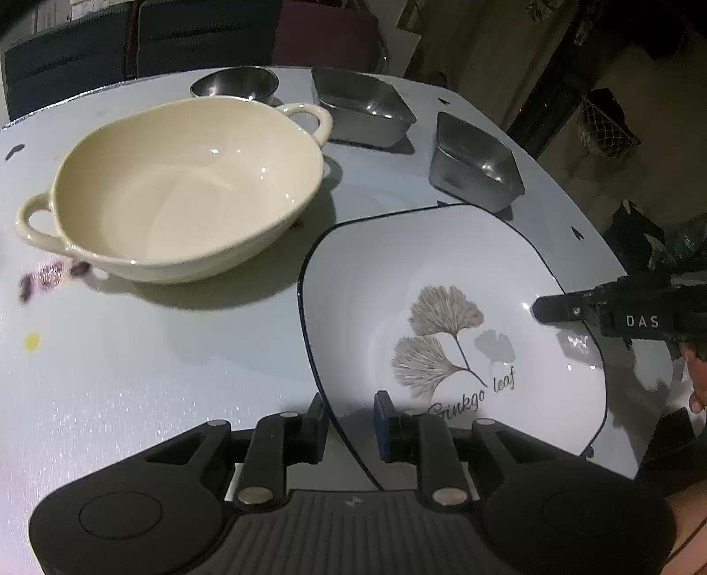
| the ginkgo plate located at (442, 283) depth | 0.216 m |
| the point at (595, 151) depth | 1.176 m |
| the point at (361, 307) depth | 0.188 m |
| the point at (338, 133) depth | 0.305 m |
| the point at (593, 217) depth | 1.665 m |
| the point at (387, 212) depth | 0.273 m |
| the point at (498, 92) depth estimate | 1.935 m |
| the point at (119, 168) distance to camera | 0.179 m |
